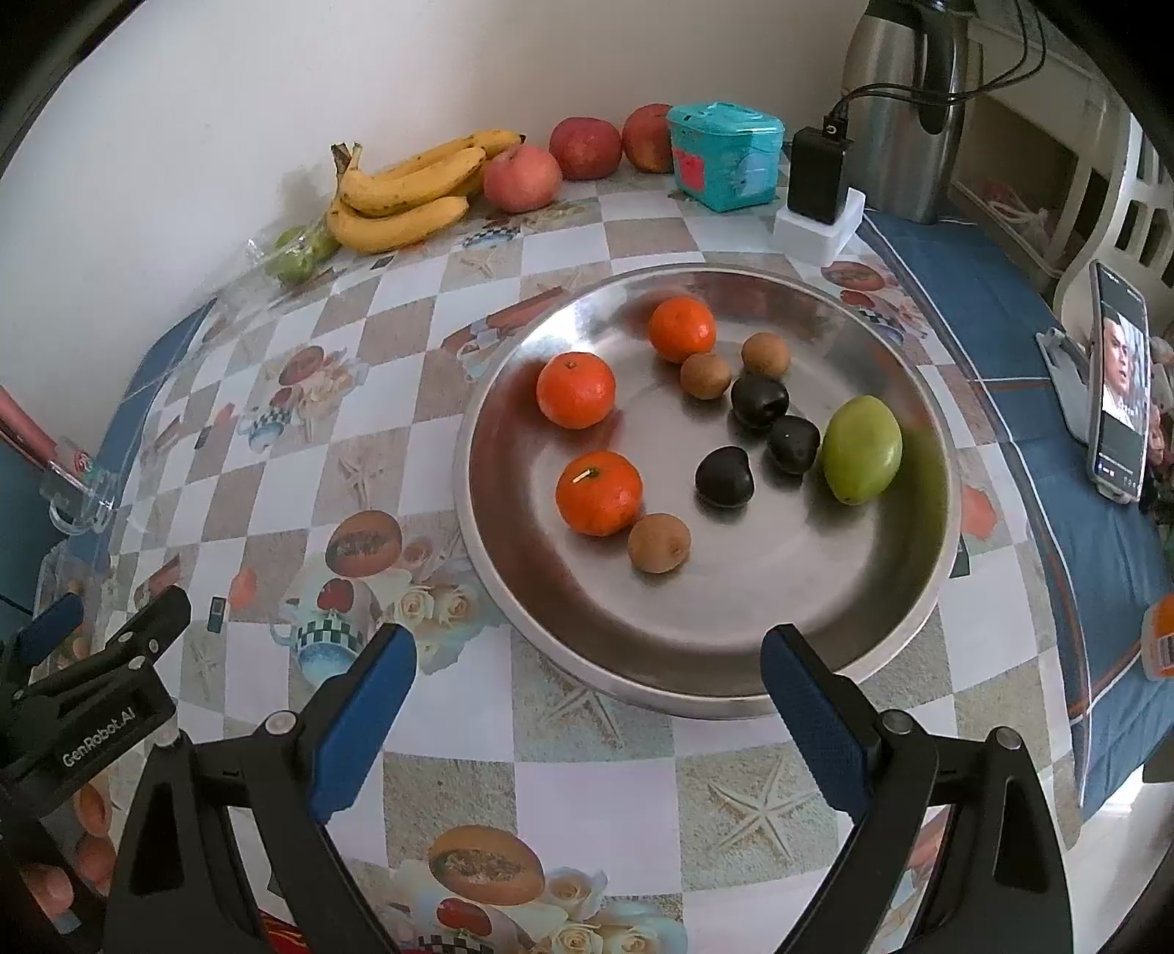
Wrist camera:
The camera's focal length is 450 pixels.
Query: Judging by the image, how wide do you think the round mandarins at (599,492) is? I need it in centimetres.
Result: Around 3.7 cm, I'd say.
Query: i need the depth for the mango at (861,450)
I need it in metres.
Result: 0.167 m, roughly.
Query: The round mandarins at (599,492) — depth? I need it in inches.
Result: About 7.2 in from the camera.
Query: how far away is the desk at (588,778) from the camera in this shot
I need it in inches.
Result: Around 6.3 in.
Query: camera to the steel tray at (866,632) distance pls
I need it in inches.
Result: Close to 5.7 in.
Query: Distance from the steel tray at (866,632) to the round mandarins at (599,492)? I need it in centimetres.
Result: About 12.4 cm.
